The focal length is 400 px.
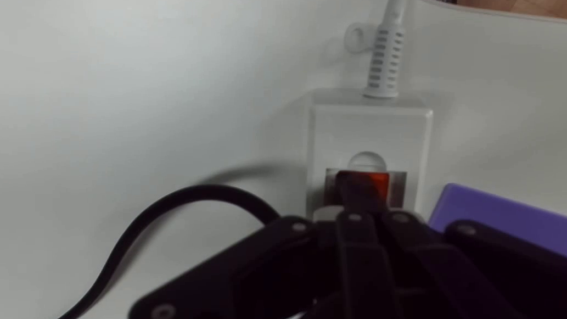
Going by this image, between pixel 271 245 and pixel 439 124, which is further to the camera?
pixel 439 124

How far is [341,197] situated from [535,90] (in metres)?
0.11

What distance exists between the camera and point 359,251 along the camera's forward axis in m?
0.10

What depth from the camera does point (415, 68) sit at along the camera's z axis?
19.0 cm

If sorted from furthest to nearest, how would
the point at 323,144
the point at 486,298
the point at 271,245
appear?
the point at 323,144, the point at 271,245, the point at 486,298

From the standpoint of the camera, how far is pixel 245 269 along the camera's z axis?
10.0cm

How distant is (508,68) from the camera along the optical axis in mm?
187

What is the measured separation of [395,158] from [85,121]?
156 millimetres

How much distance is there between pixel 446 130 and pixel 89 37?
18.0 cm

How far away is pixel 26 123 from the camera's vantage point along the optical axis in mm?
212

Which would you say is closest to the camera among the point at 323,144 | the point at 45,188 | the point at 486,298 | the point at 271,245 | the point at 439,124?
the point at 486,298

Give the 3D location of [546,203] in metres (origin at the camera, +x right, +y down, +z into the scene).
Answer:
(0.136, 0.023, 0.208)

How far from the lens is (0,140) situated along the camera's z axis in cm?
21.6

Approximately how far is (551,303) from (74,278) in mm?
241

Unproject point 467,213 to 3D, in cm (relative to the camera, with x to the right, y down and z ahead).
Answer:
(9.7, 2.9, 21.3)

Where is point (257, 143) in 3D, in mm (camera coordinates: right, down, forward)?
(-13, -8, 207)

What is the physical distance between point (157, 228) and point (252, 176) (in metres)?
0.07

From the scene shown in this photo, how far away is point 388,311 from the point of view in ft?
0.26

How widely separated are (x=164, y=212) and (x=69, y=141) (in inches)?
2.46

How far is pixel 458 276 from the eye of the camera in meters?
0.09

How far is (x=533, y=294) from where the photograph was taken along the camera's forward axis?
10.4 cm

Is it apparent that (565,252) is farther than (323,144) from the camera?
Yes
